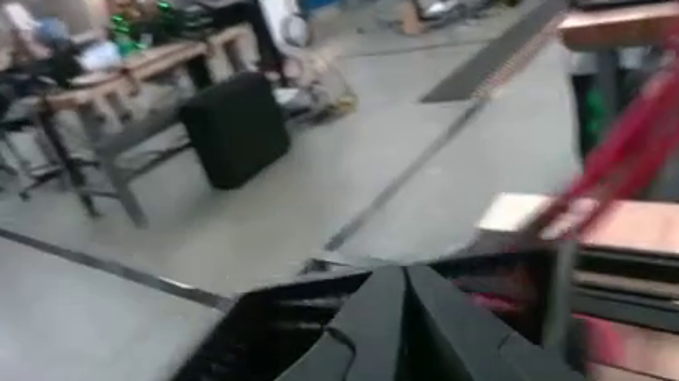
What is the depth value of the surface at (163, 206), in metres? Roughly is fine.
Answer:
3.13 m
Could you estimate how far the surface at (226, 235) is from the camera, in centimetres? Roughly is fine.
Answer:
256 cm
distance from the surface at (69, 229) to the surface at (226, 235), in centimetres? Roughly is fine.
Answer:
129 cm
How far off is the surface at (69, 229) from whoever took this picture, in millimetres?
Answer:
3256 mm
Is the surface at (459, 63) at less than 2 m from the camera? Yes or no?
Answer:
no
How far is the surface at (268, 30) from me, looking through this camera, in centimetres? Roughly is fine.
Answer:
380 cm
